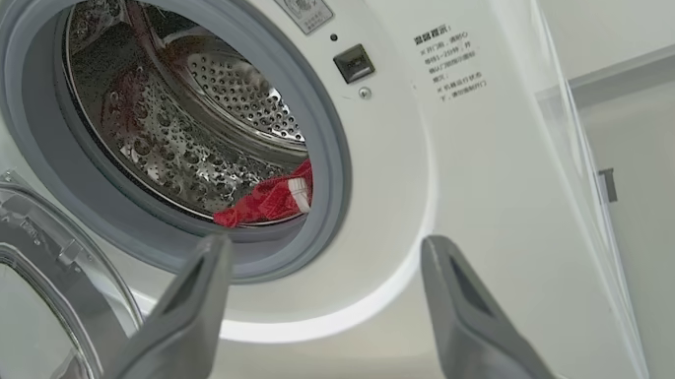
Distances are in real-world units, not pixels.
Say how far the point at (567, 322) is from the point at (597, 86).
The distance is about 67.0cm.

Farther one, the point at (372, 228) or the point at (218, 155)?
The point at (218, 155) is farther.

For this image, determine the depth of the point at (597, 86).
Looks like 93.3cm.

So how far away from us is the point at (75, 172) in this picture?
The point at (75, 172) sits about 49.9cm away.

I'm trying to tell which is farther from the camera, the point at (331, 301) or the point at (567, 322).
Looks like the point at (331, 301).

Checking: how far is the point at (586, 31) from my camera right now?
Roughly 84.6cm from the viewpoint.

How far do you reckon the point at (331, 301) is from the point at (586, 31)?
That's roughly 66.8cm.

